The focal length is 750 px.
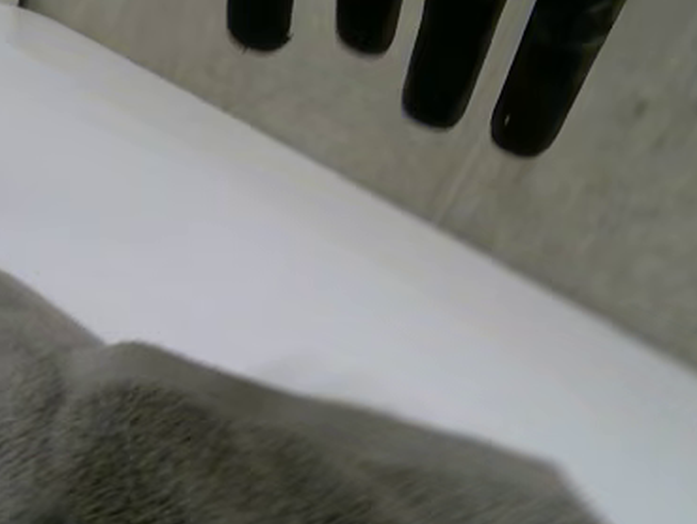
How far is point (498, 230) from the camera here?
62.9cm

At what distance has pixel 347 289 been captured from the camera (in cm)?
42.0

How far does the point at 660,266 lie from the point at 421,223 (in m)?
0.18

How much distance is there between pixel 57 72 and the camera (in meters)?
0.60

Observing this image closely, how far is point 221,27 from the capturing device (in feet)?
2.38

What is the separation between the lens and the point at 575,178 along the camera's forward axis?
0.60 m

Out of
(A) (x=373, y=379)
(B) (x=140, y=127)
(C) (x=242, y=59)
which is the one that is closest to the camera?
(A) (x=373, y=379)

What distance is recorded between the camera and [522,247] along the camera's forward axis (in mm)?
621

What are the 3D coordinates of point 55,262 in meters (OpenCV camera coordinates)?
(-0.128, 0.000, 0.310)

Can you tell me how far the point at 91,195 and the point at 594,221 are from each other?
1.255 ft

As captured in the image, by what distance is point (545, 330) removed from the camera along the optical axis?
1.696ft

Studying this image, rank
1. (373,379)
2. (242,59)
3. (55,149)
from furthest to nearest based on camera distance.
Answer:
(242,59) > (55,149) > (373,379)

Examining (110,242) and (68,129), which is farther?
(68,129)

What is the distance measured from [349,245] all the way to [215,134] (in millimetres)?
207

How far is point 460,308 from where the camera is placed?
1.571 ft

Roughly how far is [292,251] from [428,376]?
11.9 centimetres

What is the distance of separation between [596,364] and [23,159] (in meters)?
0.37

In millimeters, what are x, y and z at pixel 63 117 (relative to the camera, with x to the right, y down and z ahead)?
(-199, -101, 496)

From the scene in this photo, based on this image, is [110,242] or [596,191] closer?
[110,242]

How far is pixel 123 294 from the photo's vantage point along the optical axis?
31.2 centimetres

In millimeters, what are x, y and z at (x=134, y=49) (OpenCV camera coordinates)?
(-230, -229, 777)

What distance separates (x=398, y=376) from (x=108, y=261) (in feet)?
0.48

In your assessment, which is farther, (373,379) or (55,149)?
(55,149)
